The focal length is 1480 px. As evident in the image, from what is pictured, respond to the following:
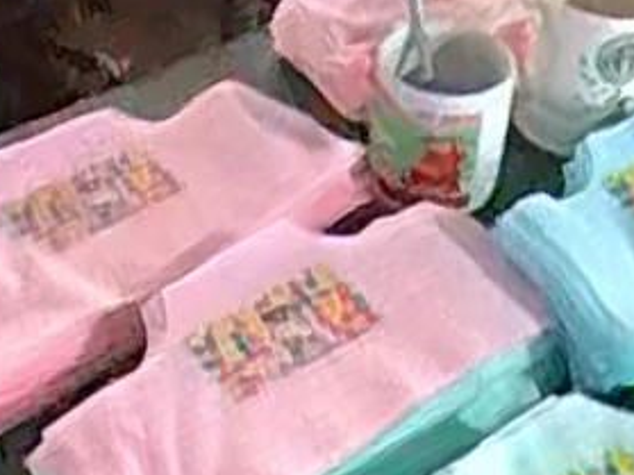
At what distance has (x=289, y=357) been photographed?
0.776 metres

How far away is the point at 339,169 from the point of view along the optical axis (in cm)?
88.8

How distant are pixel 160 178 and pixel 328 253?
0.117 m

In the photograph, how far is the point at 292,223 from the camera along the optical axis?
2.809ft

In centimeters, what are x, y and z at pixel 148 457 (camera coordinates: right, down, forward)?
(-8.0, 10.4, 70.9)

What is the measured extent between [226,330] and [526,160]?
0.848 feet

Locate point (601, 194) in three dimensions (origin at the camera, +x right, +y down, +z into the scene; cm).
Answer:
(16.7, -2.6, 87.9)

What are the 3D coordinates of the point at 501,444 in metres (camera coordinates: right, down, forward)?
(0.088, 0.099, 0.728)

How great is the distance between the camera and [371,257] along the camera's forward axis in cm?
83.1

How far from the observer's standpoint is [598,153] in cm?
90.0

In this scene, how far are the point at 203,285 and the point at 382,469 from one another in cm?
14.1

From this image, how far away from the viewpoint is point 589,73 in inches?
36.24

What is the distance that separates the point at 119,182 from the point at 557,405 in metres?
0.294

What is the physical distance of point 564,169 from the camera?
0.887 m

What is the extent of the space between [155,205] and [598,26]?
29.8cm

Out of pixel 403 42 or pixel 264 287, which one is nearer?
pixel 264 287

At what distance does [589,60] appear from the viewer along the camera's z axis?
0.918 metres

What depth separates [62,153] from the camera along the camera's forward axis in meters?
0.878

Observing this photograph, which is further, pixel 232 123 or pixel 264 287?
pixel 232 123

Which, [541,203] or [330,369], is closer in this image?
[330,369]

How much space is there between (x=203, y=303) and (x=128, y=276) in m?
0.047
